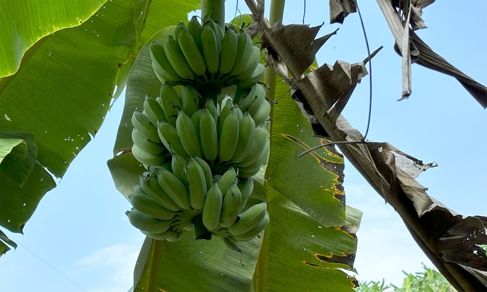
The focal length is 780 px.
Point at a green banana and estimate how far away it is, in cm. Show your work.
Pixel: (228, 137)
Endpoints: (224, 160), (233, 109)
Size in the image = √((233 − 224)² + (160 − 109)²) = 52 px
Actual size ≈ 12.4 cm
Distance from the camera = focal length × actual size ÷ size in the image = 780 × 12.4 ÷ 52 = 186.0 cm
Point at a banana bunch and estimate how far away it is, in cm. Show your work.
Pixel: (201, 137)
Endpoints: (195, 235), (210, 18)
Size in the image = √((210 − 195)² + (235 − 18)²) = 218 px
Actual size ≈ 53.5 cm
Distance from the camera = focal length × actual size ÷ size in the image = 780 × 53.5 ÷ 218 = 191.4 cm
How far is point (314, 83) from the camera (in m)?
1.967
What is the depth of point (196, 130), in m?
1.873
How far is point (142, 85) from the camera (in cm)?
249.2
